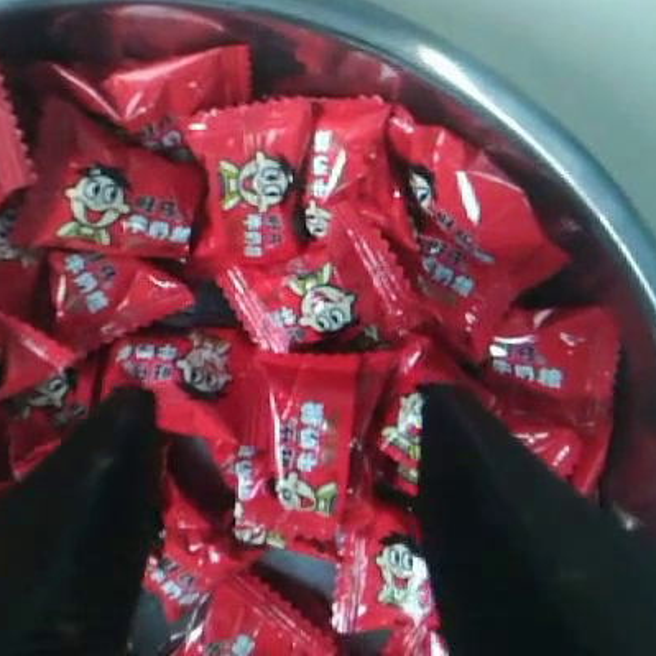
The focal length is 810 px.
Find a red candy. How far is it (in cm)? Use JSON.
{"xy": [249, 147], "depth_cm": 16.9}
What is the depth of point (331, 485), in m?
0.168
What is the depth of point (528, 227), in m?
0.151
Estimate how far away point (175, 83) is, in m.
0.165
